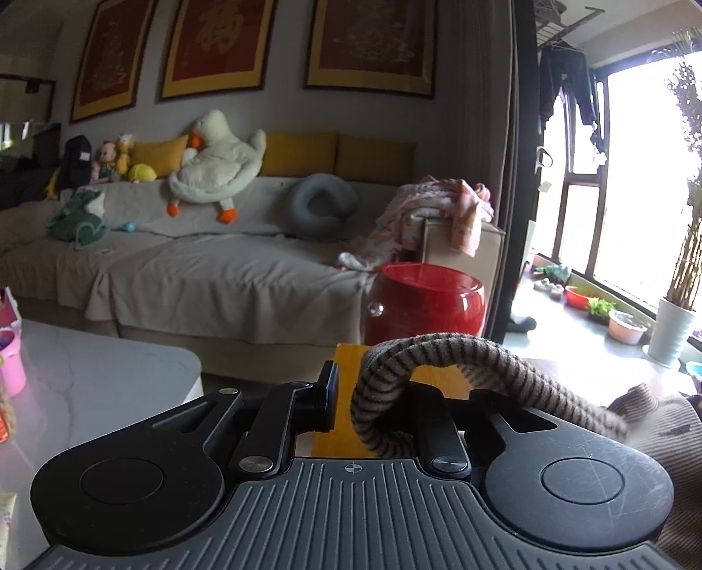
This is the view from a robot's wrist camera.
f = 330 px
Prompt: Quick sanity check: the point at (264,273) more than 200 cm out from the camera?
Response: No

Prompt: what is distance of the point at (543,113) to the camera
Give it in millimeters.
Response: ~2509 mm

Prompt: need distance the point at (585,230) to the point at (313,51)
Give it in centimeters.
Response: ~299.5 cm

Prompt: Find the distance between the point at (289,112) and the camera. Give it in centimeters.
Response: ~155.7 cm

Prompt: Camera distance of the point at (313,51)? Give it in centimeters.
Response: ~144.6 cm

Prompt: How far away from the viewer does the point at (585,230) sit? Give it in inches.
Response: ~107.3 in

